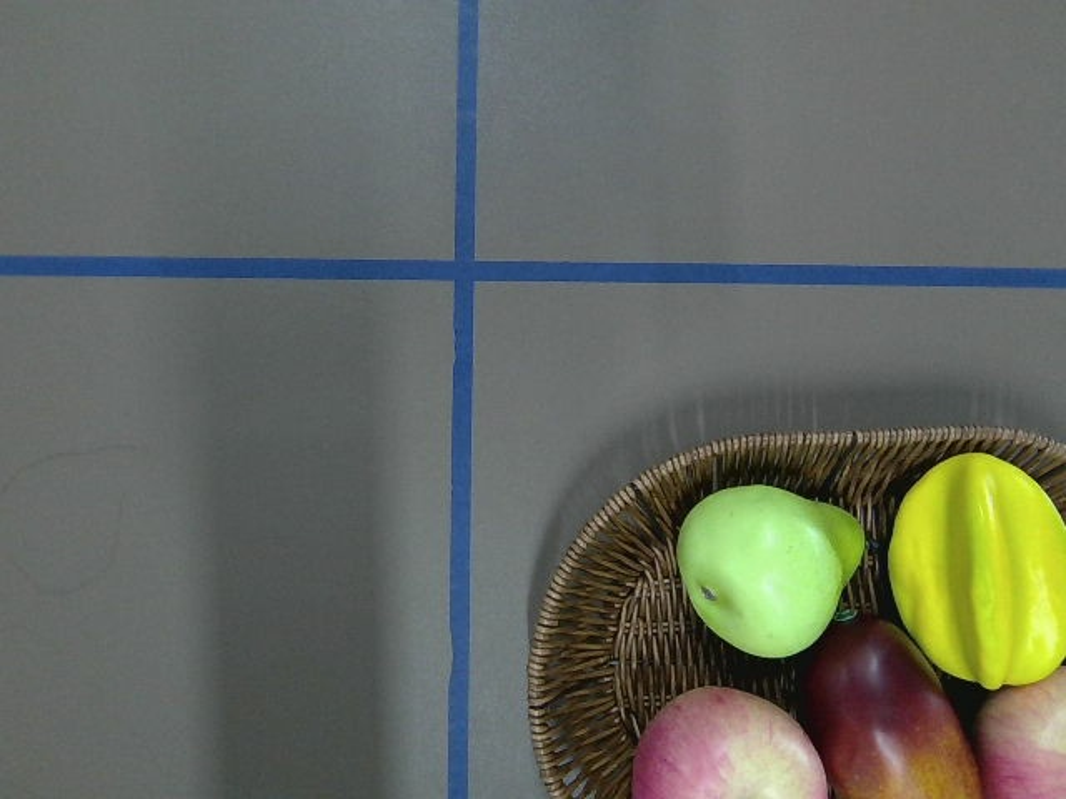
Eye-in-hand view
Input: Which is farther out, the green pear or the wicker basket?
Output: My answer is the wicker basket.
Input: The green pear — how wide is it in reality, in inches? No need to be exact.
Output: Best guess: 3 inches.
